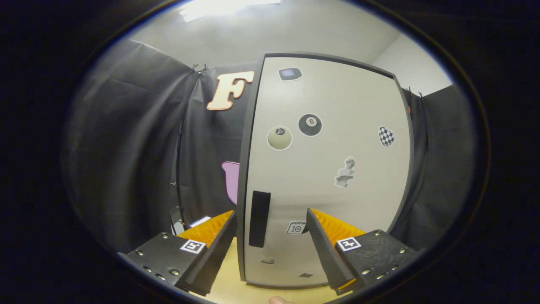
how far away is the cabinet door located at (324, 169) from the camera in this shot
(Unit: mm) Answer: The cabinet door located at (324, 169) sits about 225mm away.
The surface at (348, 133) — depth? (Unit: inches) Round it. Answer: It's roughly 9in from the lens.
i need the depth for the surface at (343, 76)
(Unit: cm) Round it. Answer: That's 23cm.
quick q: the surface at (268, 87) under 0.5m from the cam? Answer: Yes
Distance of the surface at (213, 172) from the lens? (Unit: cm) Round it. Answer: Its depth is about 74cm.
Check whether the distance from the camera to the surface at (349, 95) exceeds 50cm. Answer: No
